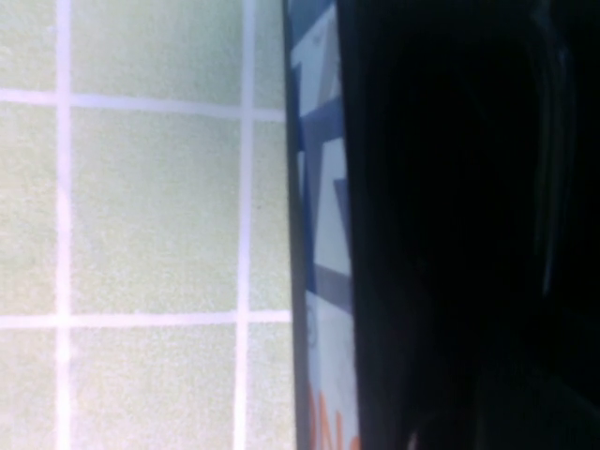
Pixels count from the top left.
1. the depth at point [185, 46]?
12.9 centimetres
2. So how far away from us is point [256, 430] in this picture?
13.9 centimetres
3. Give me the direct distance from point [185, 46] to point [182, 143].
2.2 centimetres
4. Compute the depth of point [192, 139] in camera coordinates.
13.1 centimetres
5. How far does point [274, 58] lie from the point of view of this shot?
13.4 centimetres
6. Need depth of point [182, 143] from the camera.
13.0 centimetres
